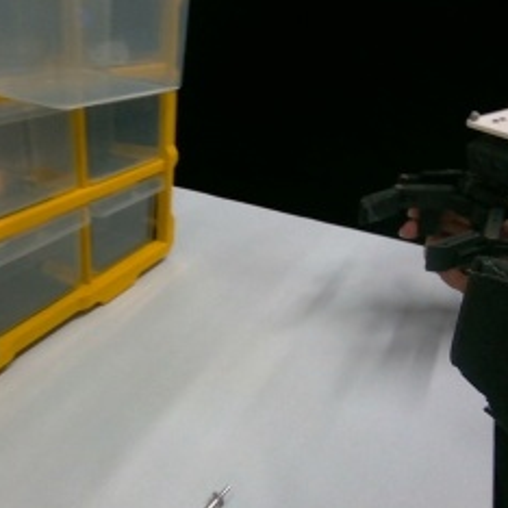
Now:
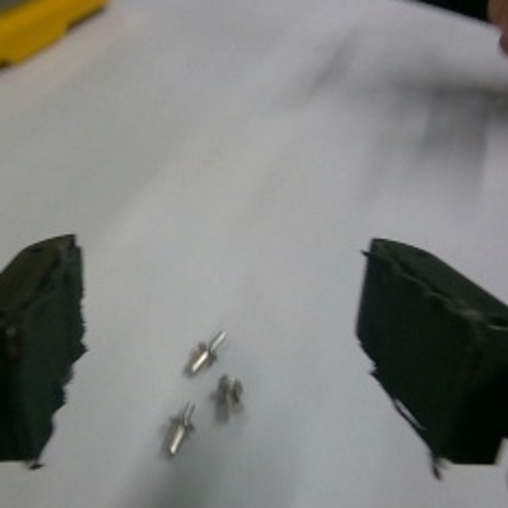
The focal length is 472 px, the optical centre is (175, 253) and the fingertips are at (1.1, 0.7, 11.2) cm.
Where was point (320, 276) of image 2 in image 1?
[299, 453]
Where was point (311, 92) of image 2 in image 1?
[306, 314]
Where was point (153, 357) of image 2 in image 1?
[183, 500]
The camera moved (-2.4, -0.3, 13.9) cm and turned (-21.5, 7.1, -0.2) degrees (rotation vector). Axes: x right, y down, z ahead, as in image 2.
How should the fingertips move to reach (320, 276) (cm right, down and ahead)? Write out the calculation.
Same point in image 1: (299, 453)
Lens distortion: small
Corrected for the turn = (299, 453) rotated by (21.5, -7.1, 0.2) degrees = (230, 263)
Shift in x = 230 − 320 = -90 px
Pixels from centre = 230 − 175 = 55 px
Depth = (focal length × move right − pixels from centre × move ahead) / shift = (472 × (-2.4) − 55 × 13.9) / (-90) = (-1132.8 − 764.5) / (-90) = -1897.3 / (-90) = 21.1 cm
Right of the camera = (x − centre x) × depth / focal length = (320 − 175) × 21.1 / 472 = 6.5 cm
Down from the camera = (y − centre y) × depth / focal length = (276 − 253) × 21.1 / 472 = 1.0 cm
Offset = (right, down, depth) − fingertips = (6.5, 1.0, 21.1) − (1.1, 0.7, 11.2) = (5.4, 0.3, 9.9) cm
Would closing now pinch that exact spot? no
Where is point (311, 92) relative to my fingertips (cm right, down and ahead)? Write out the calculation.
Same point in image 1: (306, 314)
Lens distortion: small
Corrected for the turn = (306, 314) rotated by (21.5, -7.1, 0.2) degrees = (246, 135)
Shift in x = 246 − 311 = -65 px
Pixels from centre = 246 − 175 = 71 px
Depth = (focal length × move right − pixels from centre × move ahead) / shift = (472 × (-2.4) − 71 × 13.9) / (-65) = (-1132.8 − 986.9) / (-65) = -2119.7 / (-65) = 32.6 cm
Right of the camera = (x − centre x) × depth / focal length = (311 − 175) × 32.6 / 472 = 9.4 cm
Down from the camera = (y − centre y) × depth / focal length = (92 − 253) × 32.6 / 472 = -11.1 cm
Offset = (right, down, depth) − fingertips = (9.4, -11.1, 32.6) − (1.1, 0.7, 11.2) = (8.3, -11.8, 21.4) cm
Would closing now pinch that exact spot? no
